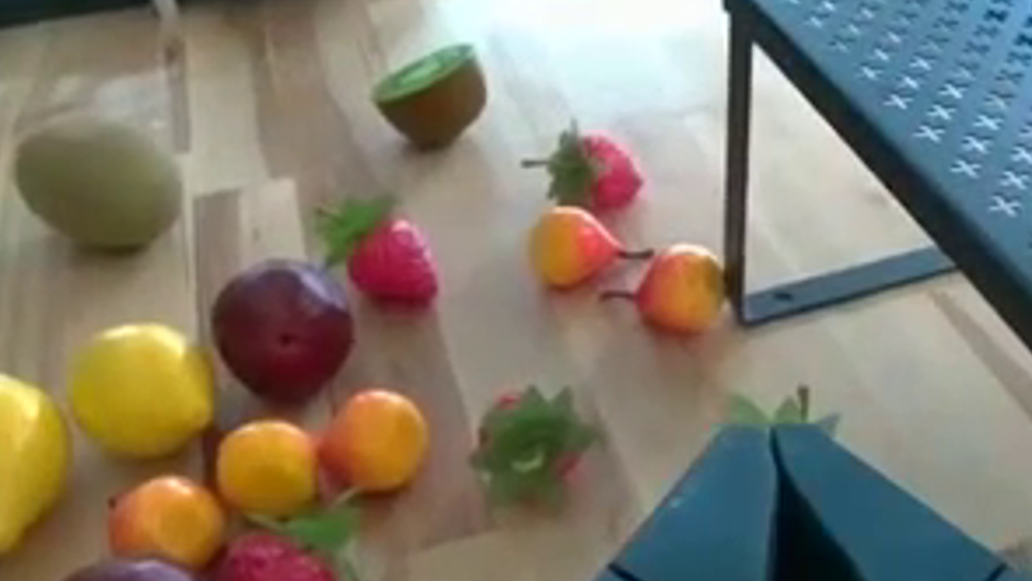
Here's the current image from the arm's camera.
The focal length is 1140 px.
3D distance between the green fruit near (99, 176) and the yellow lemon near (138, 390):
134 millimeters
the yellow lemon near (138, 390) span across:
45 millimeters
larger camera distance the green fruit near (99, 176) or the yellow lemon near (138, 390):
The green fruit
